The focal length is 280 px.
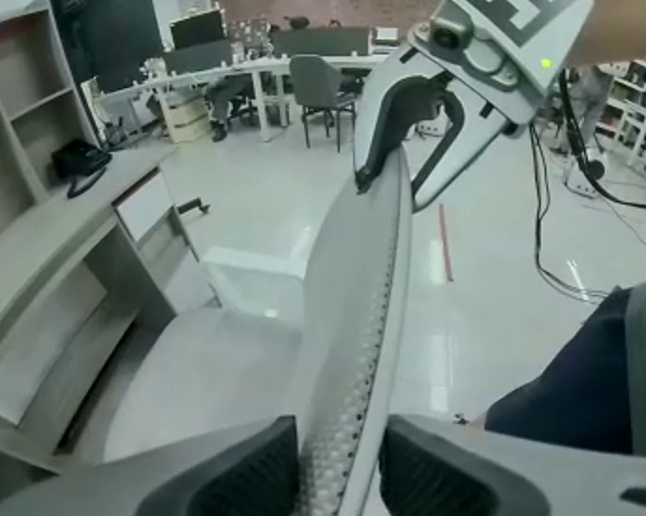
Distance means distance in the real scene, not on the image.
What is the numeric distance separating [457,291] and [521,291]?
34.8 cm

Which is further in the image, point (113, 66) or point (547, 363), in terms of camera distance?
point (113, 66)

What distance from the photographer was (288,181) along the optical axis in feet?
7.18

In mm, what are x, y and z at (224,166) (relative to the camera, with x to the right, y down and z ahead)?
(-903, -849, 2495)

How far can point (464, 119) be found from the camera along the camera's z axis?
6.68 inches

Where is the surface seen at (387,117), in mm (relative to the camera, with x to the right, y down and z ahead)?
(47, -105, 197)

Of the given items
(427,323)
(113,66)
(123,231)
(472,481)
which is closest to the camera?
(472,481)

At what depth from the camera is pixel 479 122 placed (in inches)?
6.55

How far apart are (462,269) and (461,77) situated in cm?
135.1

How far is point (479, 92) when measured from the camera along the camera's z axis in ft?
0.53

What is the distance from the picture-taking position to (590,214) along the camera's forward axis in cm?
168.1

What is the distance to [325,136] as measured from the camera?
287.0 cm

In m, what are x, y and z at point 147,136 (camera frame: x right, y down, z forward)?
(-2.429, -1.713, 3.476)

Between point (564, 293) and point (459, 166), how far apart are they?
1.56 metres

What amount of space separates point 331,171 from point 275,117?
5.010ft

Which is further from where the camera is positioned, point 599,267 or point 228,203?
point 228,203

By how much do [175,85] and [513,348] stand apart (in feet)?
12.16

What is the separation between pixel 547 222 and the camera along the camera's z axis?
5.311 feet

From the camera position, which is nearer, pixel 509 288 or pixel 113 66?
pixel 509 288

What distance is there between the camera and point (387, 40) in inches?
134.45

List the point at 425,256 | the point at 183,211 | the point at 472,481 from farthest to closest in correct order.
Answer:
1. the point at 183,211
2. the point at 425,256
3. the point at 472,481

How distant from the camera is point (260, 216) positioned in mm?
1858

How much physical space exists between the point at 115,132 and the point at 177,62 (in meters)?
1.75
